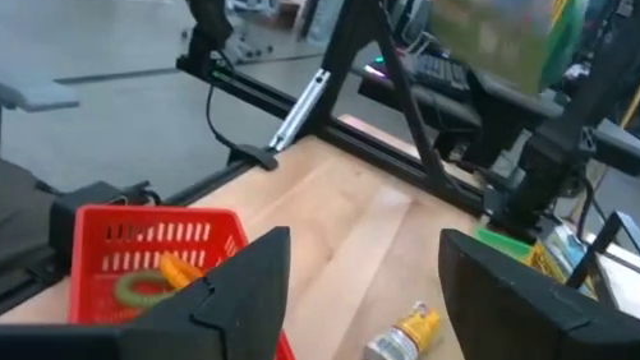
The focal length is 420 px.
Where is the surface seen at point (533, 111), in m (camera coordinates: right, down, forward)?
(0.473, -0.151, 0.895)

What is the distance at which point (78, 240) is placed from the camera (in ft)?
0.87

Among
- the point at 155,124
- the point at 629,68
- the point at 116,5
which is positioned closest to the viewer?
the point at 629,68

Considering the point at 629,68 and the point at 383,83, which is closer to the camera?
the point at 629,68

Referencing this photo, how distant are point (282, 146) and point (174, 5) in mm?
4773

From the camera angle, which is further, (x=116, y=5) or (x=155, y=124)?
(x=116, y=5)

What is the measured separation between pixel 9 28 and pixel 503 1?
3.43m

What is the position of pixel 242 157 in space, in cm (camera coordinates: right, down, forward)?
(-10.2, -3.0, 54.9)

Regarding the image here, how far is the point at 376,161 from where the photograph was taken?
2.196 feet

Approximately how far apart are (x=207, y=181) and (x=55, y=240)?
0.18 meters

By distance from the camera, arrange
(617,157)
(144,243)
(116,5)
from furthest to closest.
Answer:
1. (116,5)
2. (617,157)
3. (144,243)

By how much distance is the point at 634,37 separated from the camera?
19.09 inches

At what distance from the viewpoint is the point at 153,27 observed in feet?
12.56

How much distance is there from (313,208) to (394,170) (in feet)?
0.70

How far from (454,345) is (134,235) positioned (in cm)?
29.2

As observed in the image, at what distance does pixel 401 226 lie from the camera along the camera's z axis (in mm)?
534

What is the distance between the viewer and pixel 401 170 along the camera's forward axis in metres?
0.66

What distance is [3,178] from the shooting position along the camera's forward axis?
596 mm

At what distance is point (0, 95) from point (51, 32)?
2.81 metres

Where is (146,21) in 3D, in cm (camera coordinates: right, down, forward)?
(-163.3, -149.8, 390.5)

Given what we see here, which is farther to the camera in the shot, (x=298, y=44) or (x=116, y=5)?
(x=298, y=44)

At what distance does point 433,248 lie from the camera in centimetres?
51.3

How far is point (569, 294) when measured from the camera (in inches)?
2.69
